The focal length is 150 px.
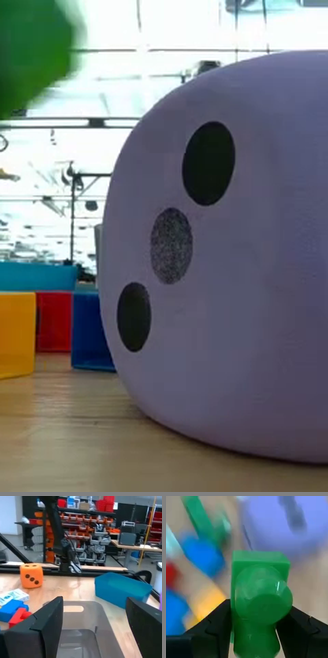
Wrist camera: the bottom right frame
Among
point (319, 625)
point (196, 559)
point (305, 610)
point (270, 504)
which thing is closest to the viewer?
point (319, 625)

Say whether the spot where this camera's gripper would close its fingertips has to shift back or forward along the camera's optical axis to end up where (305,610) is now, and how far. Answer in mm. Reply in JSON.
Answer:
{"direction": "forward", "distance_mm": 89}

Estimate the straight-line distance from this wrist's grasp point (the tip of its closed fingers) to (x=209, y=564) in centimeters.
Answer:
9.1

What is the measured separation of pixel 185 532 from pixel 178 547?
0.091ft

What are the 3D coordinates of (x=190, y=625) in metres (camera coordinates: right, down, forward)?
(-0.064, 0.055, 0.161)

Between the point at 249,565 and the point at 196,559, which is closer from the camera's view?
the point at 249,565

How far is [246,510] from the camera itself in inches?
8.94

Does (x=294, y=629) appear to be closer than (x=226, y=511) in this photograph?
Yes

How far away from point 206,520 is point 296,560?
13.8cm

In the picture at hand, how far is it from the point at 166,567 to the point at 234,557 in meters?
0.139

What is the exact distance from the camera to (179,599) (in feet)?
0.546

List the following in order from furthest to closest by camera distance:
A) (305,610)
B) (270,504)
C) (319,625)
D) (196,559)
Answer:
(270,504) > (305,610) > (196,559) > (319,625)

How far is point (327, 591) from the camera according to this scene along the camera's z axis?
0.206 meters

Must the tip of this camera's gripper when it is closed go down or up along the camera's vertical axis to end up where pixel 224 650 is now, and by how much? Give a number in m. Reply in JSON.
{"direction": "down", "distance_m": 0.017}

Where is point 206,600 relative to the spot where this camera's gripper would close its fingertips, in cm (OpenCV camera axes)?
(-5.1, 0.7, 5.8)

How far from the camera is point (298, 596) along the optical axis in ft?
0.666

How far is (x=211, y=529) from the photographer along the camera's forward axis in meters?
0.188

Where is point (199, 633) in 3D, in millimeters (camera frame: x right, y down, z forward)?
(-19, 23, 58)

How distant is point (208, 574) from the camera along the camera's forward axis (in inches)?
6.95

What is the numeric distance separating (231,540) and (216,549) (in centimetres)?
4.3

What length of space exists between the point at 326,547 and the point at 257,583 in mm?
195

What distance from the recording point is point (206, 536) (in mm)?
186

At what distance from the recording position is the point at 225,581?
204 millimetres

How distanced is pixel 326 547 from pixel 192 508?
198mm

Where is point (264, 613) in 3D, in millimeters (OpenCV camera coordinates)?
(8, 17, 70)

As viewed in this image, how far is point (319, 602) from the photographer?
0.202 meters
